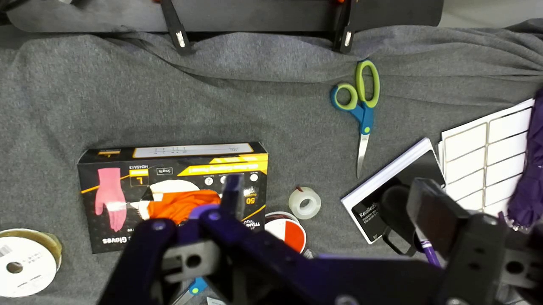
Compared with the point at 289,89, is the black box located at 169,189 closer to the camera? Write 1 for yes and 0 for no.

1

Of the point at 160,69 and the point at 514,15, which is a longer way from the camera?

I'd go with the point at 514,15.

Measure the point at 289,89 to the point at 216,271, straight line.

39.9 cm or so.

